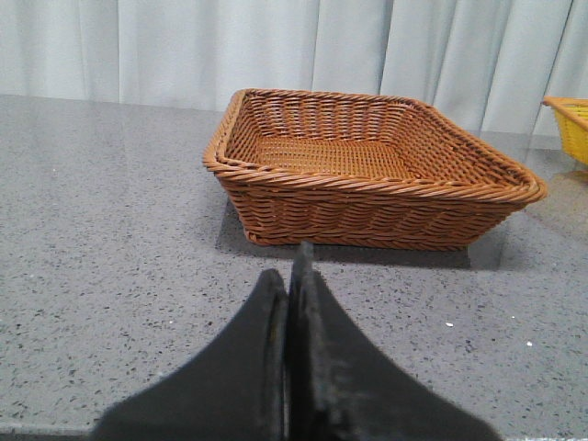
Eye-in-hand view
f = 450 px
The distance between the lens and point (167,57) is 72.8 centimetres.
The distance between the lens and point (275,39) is 72.3 centimetres.
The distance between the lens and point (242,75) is 74.7 centimetres.
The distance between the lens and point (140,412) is 5.4 centimetres.
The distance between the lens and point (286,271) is 30.5 centimetres.
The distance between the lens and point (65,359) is 21.8 centimetres.
